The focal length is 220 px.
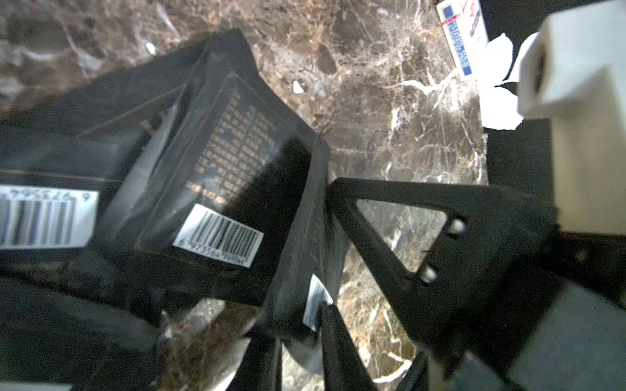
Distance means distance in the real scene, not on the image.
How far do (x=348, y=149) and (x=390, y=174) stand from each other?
0.051m

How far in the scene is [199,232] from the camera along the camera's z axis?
84mm

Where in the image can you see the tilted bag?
(305,236)

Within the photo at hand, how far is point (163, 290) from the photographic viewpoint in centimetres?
8.1

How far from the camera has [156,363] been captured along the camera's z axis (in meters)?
0.082

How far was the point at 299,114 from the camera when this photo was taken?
0.123 meters

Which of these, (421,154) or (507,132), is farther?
(507,132)

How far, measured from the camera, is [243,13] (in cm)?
10.4

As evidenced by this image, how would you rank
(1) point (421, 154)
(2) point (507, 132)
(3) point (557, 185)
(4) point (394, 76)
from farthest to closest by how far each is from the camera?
(2) point (507, 132)
(1) point (421, 154)
(4) point (394, 76)
(3) point (557, 185)

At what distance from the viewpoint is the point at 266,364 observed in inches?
2.52

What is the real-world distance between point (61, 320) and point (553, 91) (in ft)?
0.569

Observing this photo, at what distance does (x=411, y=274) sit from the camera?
9.1 cm

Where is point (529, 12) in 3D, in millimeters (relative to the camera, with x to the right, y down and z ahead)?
(317, -237, 312)

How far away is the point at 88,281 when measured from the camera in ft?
0.220

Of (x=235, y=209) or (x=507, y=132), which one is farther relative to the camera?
(x=507, y=132)

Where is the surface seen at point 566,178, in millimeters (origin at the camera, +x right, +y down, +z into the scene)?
(107, -4, 91)

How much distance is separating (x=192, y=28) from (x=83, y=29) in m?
0.035

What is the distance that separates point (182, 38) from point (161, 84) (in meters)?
0.023
